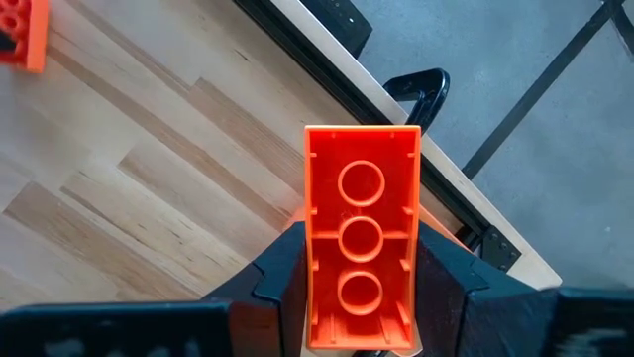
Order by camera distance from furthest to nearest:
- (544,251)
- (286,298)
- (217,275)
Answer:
(544,251) > (217,275) > (286,298)

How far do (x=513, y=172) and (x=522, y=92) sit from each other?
0.351 meters

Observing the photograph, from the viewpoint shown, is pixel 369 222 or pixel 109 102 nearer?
pixel 369 222

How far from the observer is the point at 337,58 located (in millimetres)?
309

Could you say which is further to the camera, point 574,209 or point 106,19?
point 574,209

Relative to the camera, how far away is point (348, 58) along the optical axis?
316mm

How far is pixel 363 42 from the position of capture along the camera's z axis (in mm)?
683

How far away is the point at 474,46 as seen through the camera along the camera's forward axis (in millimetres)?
1309

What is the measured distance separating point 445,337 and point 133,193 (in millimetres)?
313

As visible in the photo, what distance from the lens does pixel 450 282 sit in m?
0.067

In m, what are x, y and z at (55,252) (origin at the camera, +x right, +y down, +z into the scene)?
(-0.249, 0.068, 0.296)

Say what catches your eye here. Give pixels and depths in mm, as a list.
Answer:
- long orange brick [362, 263]: 91 mm

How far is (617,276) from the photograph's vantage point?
1731mm

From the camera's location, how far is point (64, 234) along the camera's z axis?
0.970 feet

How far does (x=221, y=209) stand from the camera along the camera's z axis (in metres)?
0.325

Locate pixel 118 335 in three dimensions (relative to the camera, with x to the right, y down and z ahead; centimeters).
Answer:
(-2.3, 1.8, 3.6)

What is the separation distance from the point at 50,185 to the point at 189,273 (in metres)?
0.148

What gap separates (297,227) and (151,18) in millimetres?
280
